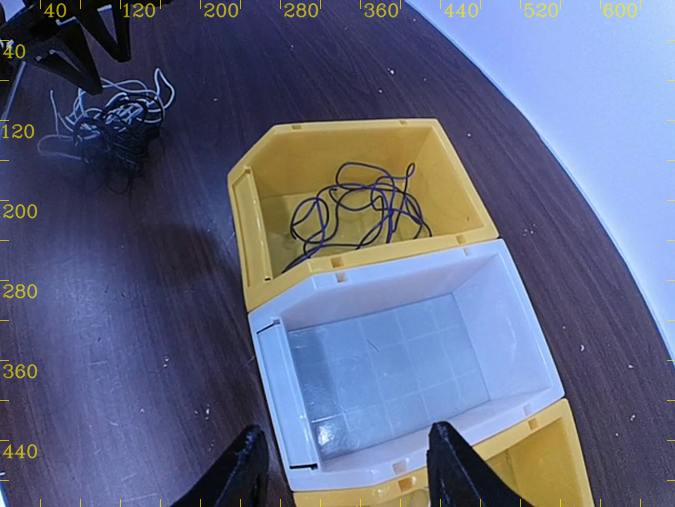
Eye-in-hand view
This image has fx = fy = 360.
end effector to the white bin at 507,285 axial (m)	0.137
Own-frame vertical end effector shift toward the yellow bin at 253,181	up
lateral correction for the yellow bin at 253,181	left
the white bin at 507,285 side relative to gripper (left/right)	right
